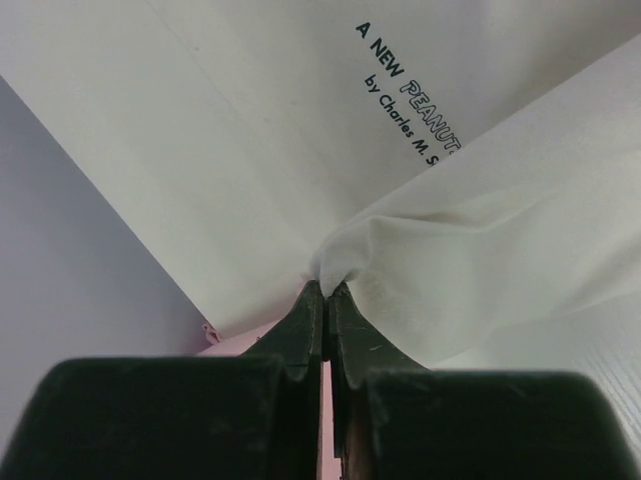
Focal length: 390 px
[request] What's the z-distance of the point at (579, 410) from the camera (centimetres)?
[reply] The camera is 3.1 centimetres from the point at (579, 410).
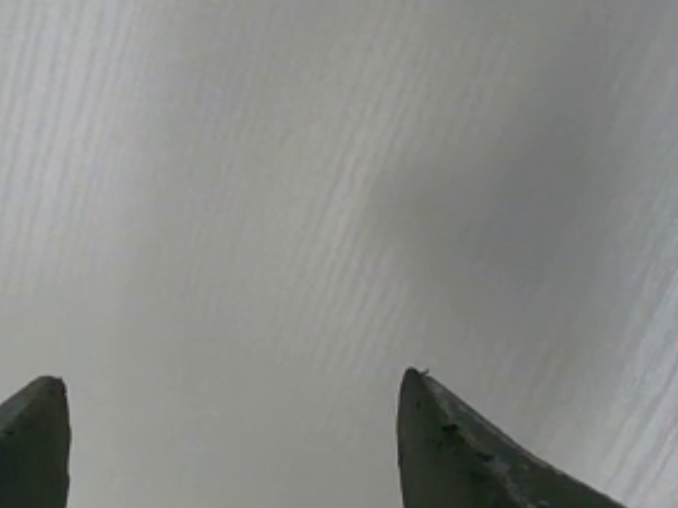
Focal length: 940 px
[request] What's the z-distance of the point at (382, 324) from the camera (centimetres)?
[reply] The camera is 23.7 centimetres from the point at (382, 324).
